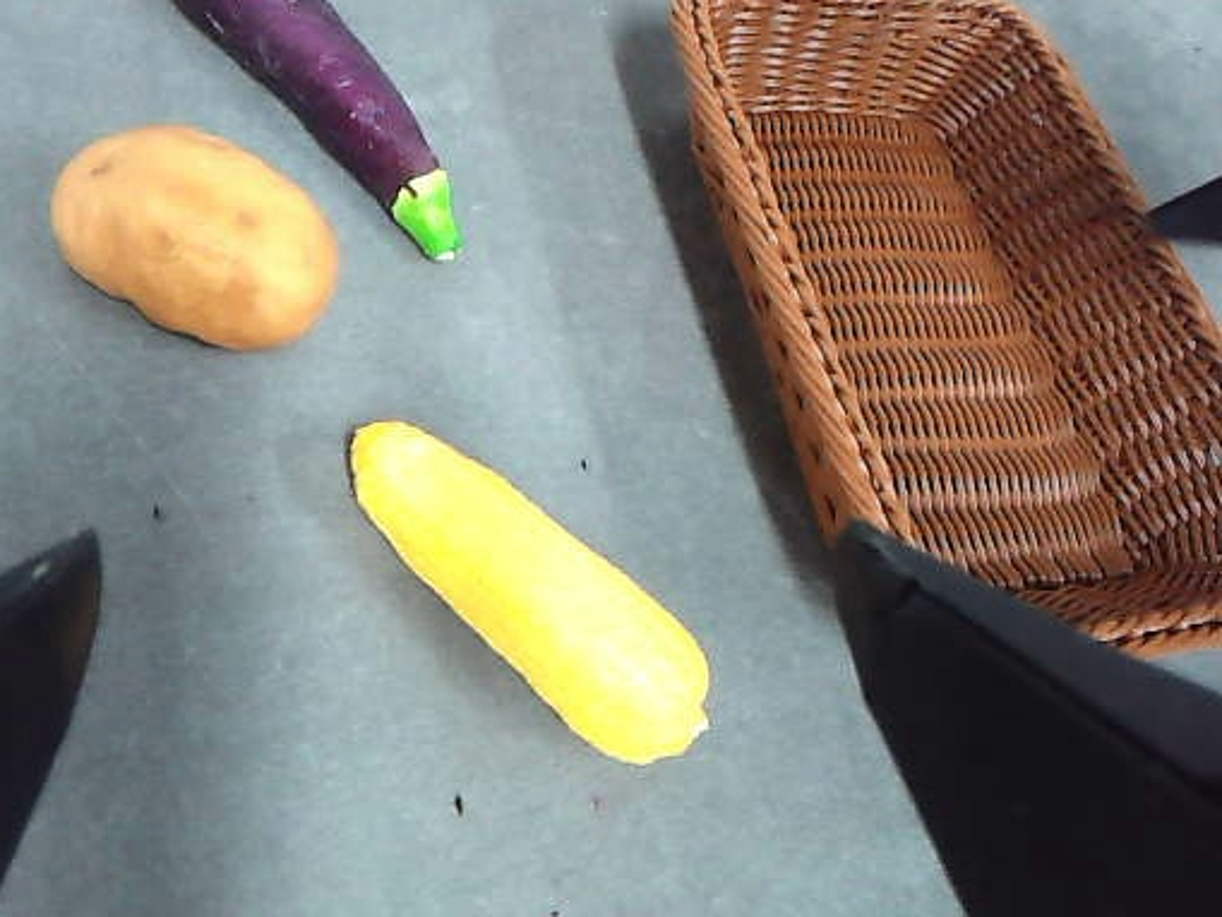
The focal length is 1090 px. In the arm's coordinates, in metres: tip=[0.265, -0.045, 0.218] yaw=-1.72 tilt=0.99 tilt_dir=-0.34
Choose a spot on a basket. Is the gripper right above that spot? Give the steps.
Basket: at (995, 351)
Spot straight below the gripper: (267, 861)
Error right in the image ≈ 0.280 m
Error up in the image ≈ 0.206 m
Image right, in the arm's axes = (cos(yaw), sin(yaw)) = (cos(-1.72), sin(-1.72)) = (-0.149, -0.989)
Image up, in the arm's axes = (-sin(yaw), cos(yaw)) = (0.989, -0.149)
Move = error right × image right + error up × image up = 0.280 × (-0.149, -0.989) + 0.206 × (0.989, -0.149) = (0.162, -0.308) m
Goal = tip + move = (0.265, -0.045) + (0.162, -0.308) = (0.427, -0.353) m
Length of the move = √(0.162² + (-0.308)²) = 0.348 m
Lined up (within 0.02 m)? 0.348 ≥ 0.02, so no
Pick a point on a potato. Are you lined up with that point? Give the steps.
Potato: at (178, 222)
Spot straight below the gripper: (267, 861)
Error right in the image ≈ -0.052 m
Error up in the image ≈ 0.163 m
Image right, in the arm's axes = (cos(yaw), sin(yaw)) = (cos(-1.72), sin(-1.72)) = (-0.149, -0.989)
Image up, in the arm's axes = (-sin(yaw), cos(yaw)) = (0.989, -0.149)
Move = error right × image right + error up × image up = -0.052 × (-0.149, -0.989) + 0.163 × (0.989, -0.149) = (0.169, 0.027) m
Goal = tip + move = (0.265, -0.045) + (0.169, 0.027) = (0.434, -0.018) m
Length of the move = √(0.169² + 0.027²) = 0.171 m
Lined up (within 0.02 m)? 0.171 ≥ 0.02, so no
